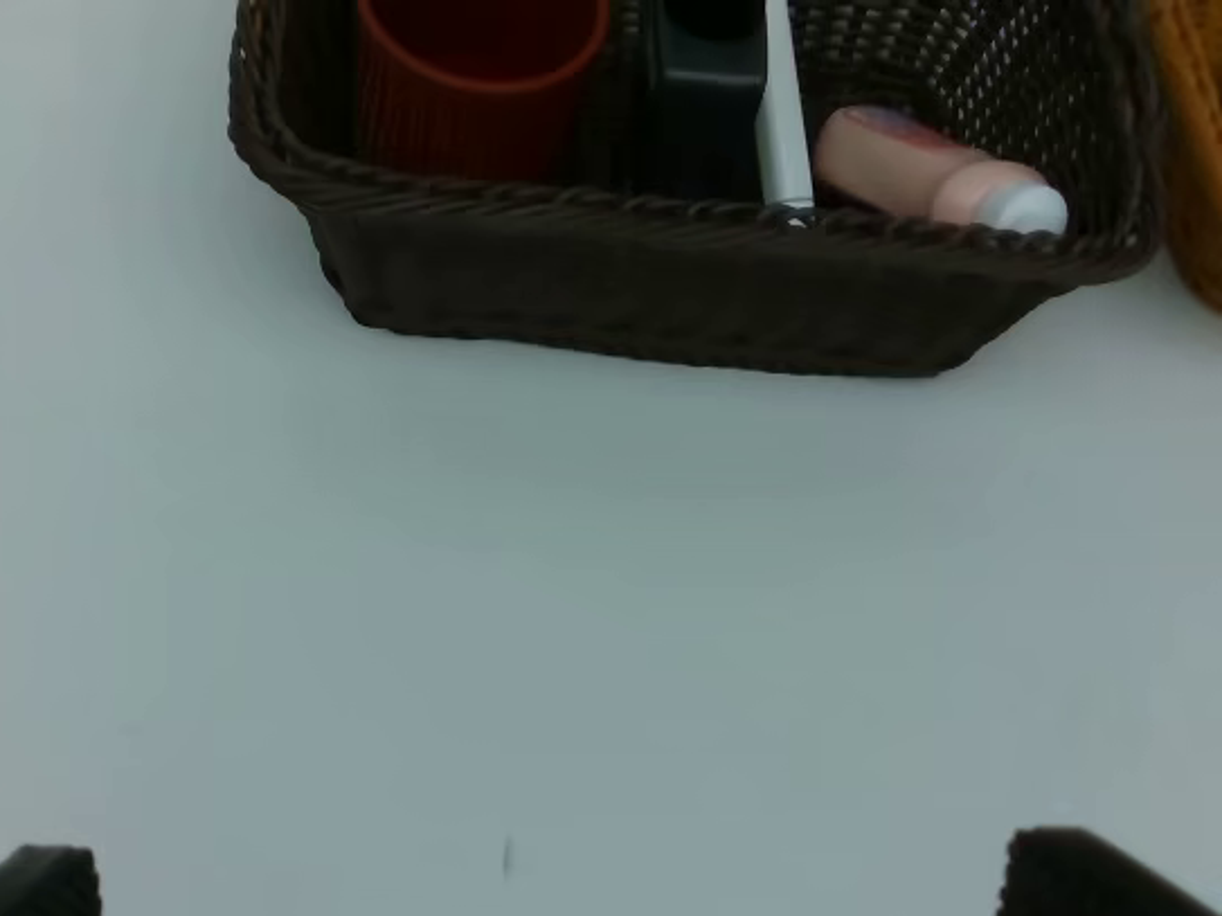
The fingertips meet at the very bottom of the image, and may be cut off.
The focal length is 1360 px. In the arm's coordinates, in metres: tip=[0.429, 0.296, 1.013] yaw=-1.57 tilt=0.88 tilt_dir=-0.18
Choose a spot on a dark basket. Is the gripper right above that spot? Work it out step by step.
Dark basket: pixel (683, 282)
Going straight down, the gripper lands: below the picture
Error right in the picture ≈ 0.100 m
Error up in the picture ≈ 0.242 m
Picture right, in the arm's axes = (cos(yaw), sin(yaw)) = (cos(-1.57), sin(-1.57)) = (0.001, -1.000)
Picture up, in the arm's axes = (-sin(yaw), cos(yaw)) = (1.000, 0.001)
Move = error right × picture right + error up × picture up = 0.100 × (0.001, -1.000) + 0.242 × (1.000, 0.001) = (0.242, -0.100) m
Target = tip + move = (0.429, 0.296) + (0.242, -0.100) = (0.671, 0.196) m
Distance to move = √(0.242² + (-0.100)²) = 0.262 m
Lined up (within 0.02 m)? 0.262 ≥ 0.02, so no
